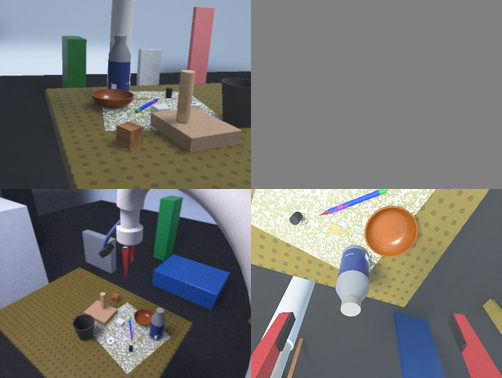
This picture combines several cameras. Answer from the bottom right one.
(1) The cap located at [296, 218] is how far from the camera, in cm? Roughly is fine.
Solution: Looks like 32 centimeters.
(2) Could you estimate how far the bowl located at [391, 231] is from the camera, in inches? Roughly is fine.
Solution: Looks like 14 inches.
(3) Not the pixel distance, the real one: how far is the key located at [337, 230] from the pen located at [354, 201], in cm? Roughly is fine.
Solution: roughly 6 centimeters
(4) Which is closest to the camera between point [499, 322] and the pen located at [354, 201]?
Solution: The pen located at [354, 201] is closest.
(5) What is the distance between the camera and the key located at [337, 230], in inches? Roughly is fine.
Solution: It's roughly 14 inches from the lens.
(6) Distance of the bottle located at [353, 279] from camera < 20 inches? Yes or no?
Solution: yes
